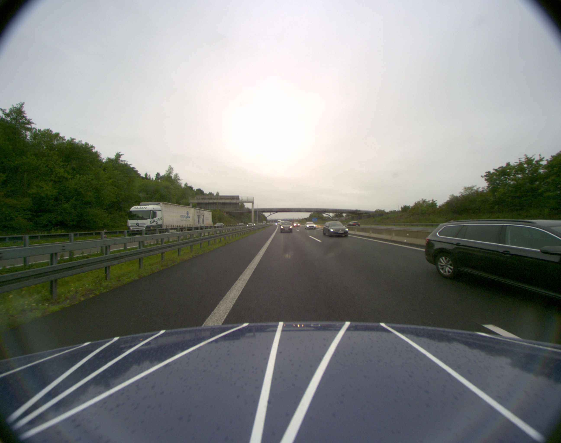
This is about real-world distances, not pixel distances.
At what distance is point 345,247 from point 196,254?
8546 millimetres

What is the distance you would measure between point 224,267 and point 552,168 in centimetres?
4071

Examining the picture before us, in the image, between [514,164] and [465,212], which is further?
[465,212]

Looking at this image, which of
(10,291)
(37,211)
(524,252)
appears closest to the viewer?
(10,291)

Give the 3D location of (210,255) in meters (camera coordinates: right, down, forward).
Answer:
(-3.73, 1.66, 10.36)

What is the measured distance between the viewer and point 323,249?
37.7 ft

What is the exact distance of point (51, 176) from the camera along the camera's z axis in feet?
80.6

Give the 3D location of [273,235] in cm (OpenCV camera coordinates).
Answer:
(-97, 141, 2436)

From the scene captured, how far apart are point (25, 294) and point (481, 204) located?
47967 mm

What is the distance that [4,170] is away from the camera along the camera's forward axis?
23698mm

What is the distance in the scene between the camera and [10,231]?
1856 centimetres

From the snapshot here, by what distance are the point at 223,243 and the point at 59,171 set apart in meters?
23.8

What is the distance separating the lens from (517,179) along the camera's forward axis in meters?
28.0

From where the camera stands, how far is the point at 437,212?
139 feet

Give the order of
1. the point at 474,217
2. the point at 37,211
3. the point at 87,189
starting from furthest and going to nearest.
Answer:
the point at 474,217
the point at 87,189
the point at 37,211

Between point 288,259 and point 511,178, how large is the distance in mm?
39428

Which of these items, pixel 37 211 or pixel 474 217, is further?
pixel 474 217

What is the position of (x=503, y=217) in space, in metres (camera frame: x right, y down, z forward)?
(31.66, -0.90, 28.13)

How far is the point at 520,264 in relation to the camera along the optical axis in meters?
3.39

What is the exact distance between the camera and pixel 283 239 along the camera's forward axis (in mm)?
18609

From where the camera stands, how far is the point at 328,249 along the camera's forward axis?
1124 centimetres

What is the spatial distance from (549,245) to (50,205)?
40903mm

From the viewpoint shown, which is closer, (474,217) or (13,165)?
(13,165)
